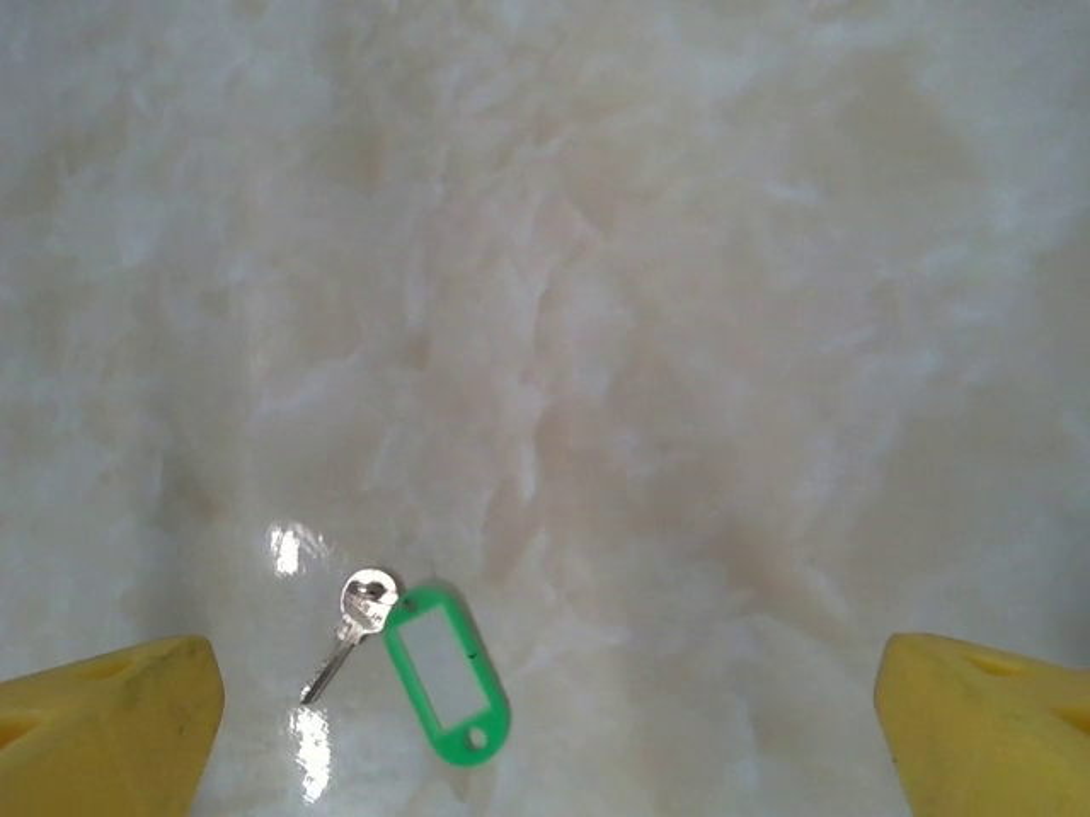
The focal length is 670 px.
1. After a quarter turn to the right, which edge would the silver key at (368, 596) be closer to, the bottom or top?
top
2. If an object at the centre and the silver key at (368, 596) were listed from left to right, would the silver key at (368, 596) be listed after or before the centre object?
before
